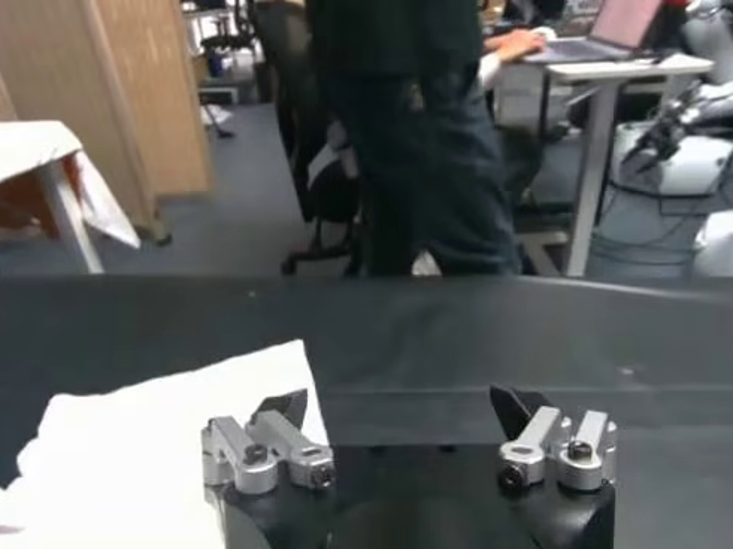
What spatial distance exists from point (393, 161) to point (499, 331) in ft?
2.175

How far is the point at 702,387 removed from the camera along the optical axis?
299 mm

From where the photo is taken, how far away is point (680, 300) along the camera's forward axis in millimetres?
370

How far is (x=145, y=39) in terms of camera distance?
2.150 meters

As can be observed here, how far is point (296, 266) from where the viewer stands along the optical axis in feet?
5.940

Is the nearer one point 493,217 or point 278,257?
point 493,217

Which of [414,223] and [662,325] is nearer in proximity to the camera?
[662,325]

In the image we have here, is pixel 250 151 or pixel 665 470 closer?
pixel 665 470

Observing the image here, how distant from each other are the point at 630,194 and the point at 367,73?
6.394 ft

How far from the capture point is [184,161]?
245.2 centimetres

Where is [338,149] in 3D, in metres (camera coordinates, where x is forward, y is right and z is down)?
(1.538, -0.087, -0.386)

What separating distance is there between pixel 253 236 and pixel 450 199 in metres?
1.348

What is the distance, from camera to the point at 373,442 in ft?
0.934

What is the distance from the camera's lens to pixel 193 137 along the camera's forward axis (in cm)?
241.8

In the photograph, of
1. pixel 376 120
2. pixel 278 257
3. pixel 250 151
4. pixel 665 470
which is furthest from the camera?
pixel 250 151

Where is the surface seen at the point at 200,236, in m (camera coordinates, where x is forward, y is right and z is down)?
(2.183, -0.727, -0.167)

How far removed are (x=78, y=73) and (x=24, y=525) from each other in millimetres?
2158

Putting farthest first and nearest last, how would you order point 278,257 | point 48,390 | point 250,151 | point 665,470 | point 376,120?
point 250,151
point 278,257
point 376,120
point 48,390
point 665,470

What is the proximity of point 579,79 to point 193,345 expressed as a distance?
1141 millimetres

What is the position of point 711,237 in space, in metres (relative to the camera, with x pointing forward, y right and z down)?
(1.566, 1.124, -0.119)

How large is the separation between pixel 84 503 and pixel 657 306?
0.398 meters

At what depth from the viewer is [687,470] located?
9.97 inches

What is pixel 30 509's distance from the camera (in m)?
0.259
